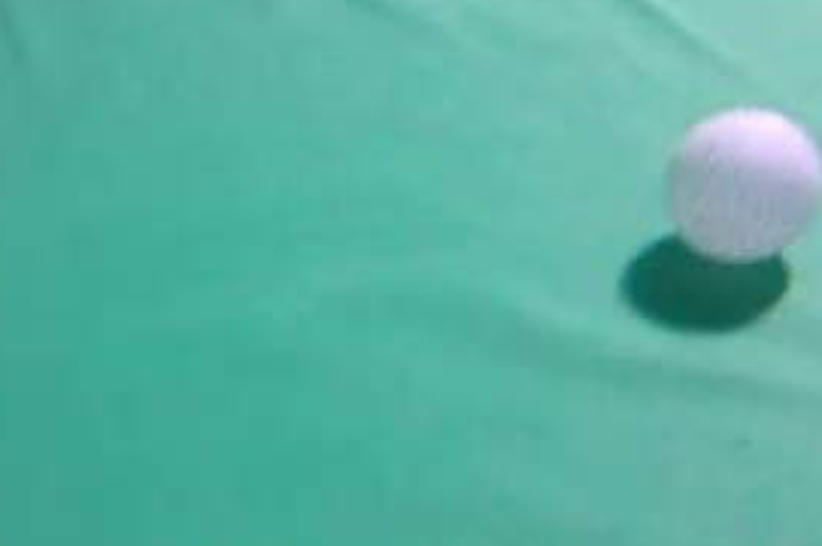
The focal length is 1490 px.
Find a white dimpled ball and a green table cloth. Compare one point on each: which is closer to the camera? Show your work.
White dimpled ball: at (750, 174), depth ≈ 38.2 cm
Green table cloth: at (204, 213), depth ≈ 45.4 cm
Compare the depths: 38.2 < 45.4
Answer: white dimpled ball
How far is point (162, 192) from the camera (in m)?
0.465
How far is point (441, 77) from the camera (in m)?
0.514
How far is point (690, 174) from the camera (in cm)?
39.1
